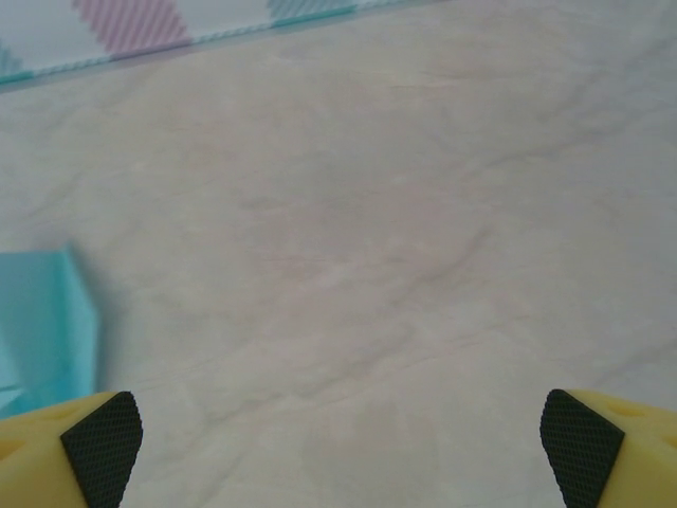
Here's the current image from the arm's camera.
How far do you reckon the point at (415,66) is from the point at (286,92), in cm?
12.0
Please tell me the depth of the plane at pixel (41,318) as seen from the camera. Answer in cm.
30.3
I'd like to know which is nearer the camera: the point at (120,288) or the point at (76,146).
point at (120,288)
